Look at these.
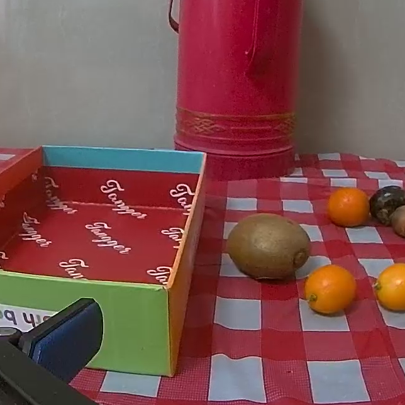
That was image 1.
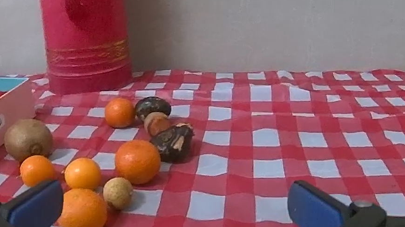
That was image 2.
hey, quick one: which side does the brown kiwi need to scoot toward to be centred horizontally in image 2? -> right
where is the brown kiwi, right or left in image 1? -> right
